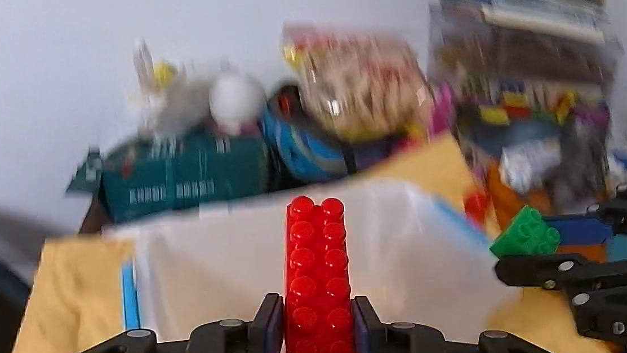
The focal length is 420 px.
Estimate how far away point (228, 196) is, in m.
0.601
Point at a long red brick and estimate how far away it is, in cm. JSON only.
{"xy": [318, 290], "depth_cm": 13.6}
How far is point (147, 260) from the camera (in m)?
0.286
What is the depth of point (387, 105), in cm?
60.3
